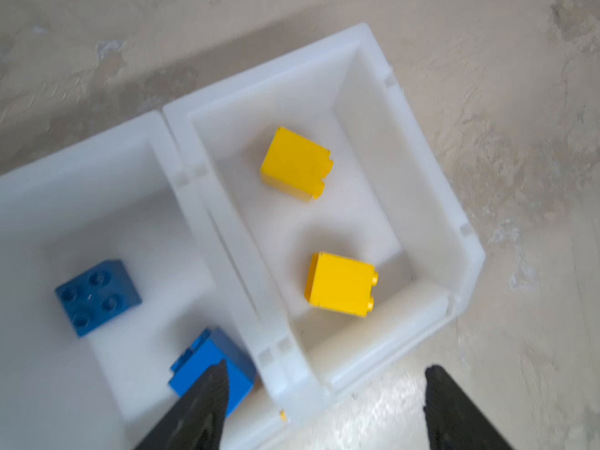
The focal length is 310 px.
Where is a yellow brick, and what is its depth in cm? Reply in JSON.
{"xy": [298, 163], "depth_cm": 20.3}
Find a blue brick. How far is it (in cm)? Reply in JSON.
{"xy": [98, 294], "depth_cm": 18.4}
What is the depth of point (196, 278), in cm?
21.4
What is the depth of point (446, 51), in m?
0.273
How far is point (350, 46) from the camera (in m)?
0.171
